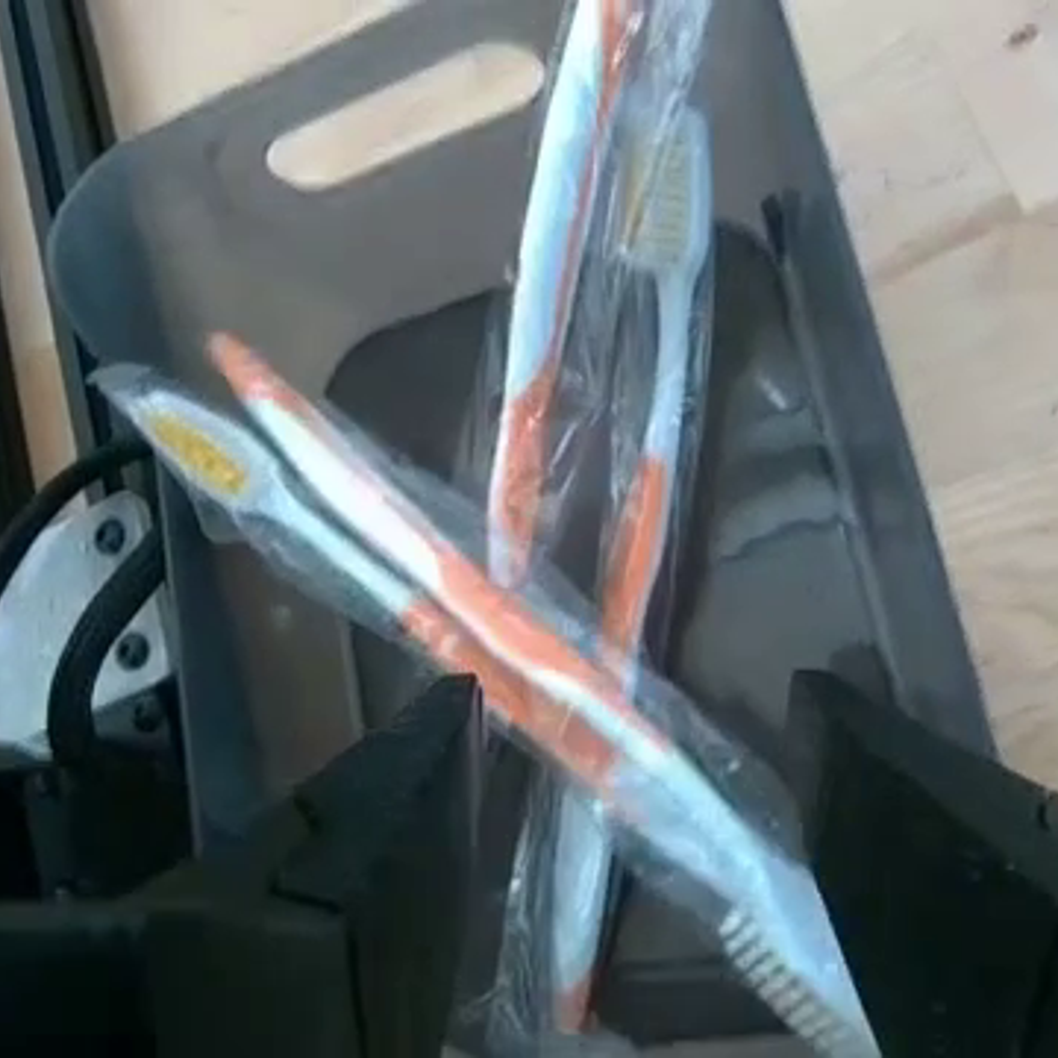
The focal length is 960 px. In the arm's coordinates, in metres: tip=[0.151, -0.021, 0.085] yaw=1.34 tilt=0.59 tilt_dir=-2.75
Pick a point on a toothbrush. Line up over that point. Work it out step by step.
Toothbrush: at (586, 83)
Spot straight below the gripper: (763, 681)
Error right in the picture ≈ -0.015 m
Error up in the picture ≈ 0.099 m
Picture right, in the arm's axes = (cos(yaw), sin(yaw)) = (cos(1.34), sin(1.34)) = (0.229, 0.973)
Picture up, in the arm's axes = (-sin(yaw), cos(yaw)) = (-0.973, 0.229)
Move = error right · picture right + error up · picture up = -0.015 · (0.229, 0.973) + 0.099 · (-0.973, 0.229) = (-0.100, 0.008) m
Goal = tip + move = (0.151, -0.021) + (-0.100, 0.008) = (0.051, -0.013) m
Length of the move = √((-0.100)² + 0.008²) = 0.100 m
Lined up to begin with (within 0.02 m)? 0.100 ≥ 0.02, so no
